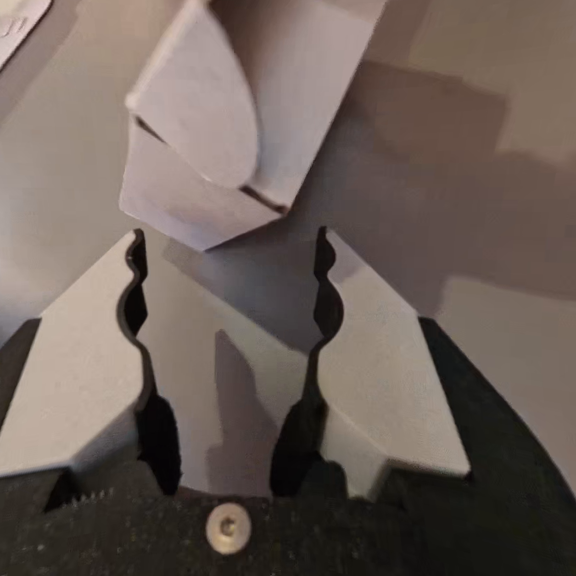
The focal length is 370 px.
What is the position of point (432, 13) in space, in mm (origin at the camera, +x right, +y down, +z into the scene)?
(83, -165, 228)

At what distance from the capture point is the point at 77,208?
0.242 metres

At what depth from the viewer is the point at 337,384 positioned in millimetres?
78

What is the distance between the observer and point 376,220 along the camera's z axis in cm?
19.5

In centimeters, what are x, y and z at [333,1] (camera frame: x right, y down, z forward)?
(1.3, -9.1, 11.6)

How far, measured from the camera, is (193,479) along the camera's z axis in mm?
171

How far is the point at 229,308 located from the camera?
0.195m

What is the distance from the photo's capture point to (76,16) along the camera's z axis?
32.3 centimetres

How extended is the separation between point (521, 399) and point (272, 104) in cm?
14.4

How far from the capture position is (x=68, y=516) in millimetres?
48

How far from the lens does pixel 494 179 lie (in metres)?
0.189

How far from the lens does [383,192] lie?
0.651 ft

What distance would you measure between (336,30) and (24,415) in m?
0.136

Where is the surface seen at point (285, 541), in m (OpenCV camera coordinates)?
(-0.001, 0.033, 0.051)
